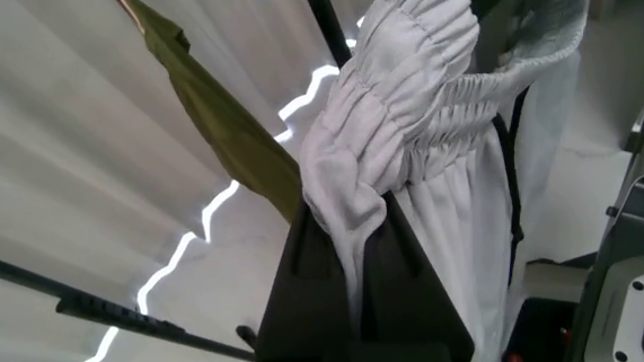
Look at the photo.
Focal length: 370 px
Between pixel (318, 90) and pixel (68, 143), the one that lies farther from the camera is pixel (318, 90).
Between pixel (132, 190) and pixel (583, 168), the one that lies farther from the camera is pixel (132, 190).
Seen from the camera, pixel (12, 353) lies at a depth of 116.0 cm.
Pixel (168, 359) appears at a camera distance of 127.5 cm.
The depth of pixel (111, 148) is 115.9 cm.
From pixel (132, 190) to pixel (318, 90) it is 96.5 cm.
